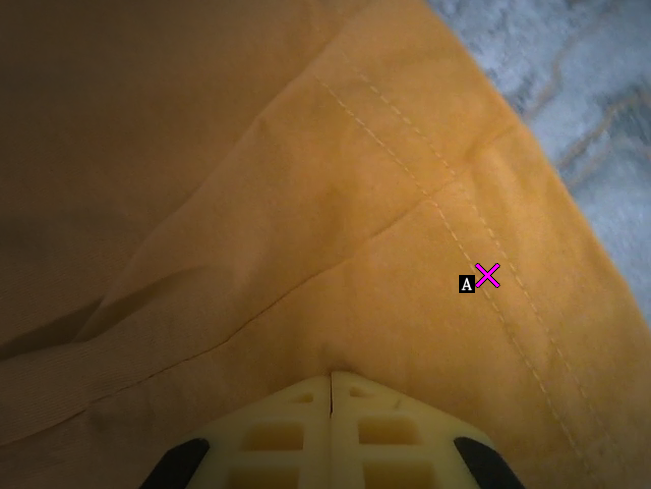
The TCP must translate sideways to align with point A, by 3.9 cm right.
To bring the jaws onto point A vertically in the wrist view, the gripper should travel 2.3 cm up.
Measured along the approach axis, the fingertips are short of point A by 1.5 cm.
